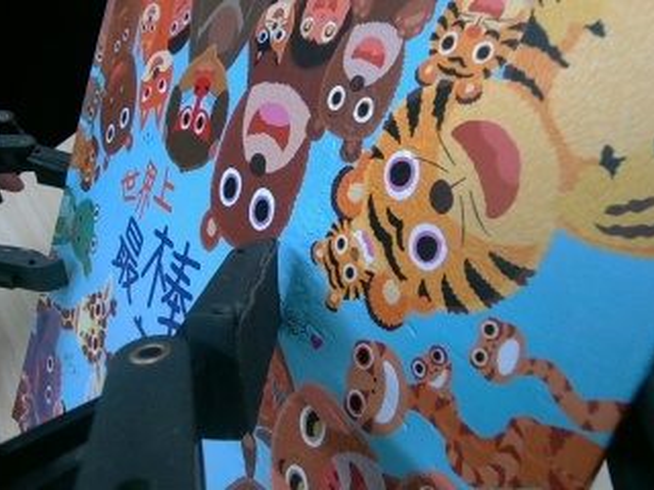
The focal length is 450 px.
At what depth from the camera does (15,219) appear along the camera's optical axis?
1.340 ft

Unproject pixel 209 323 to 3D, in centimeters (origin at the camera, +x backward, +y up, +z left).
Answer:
(-7.0, -1.2, 1.8)

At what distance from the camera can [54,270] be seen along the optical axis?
21.6 centimetres

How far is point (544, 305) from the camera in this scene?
0.200 feet

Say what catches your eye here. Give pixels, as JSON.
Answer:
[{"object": "book", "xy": [528, 154]}]

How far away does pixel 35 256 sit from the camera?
21.6 centimetres

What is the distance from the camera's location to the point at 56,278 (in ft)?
0.717

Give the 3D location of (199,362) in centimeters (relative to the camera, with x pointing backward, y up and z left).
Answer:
(-7.1, -1.9, 2.0)

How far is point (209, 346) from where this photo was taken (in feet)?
0.232

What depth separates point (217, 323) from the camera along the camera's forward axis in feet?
0.229

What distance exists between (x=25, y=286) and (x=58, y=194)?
0.223 m

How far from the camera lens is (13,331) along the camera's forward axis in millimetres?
321
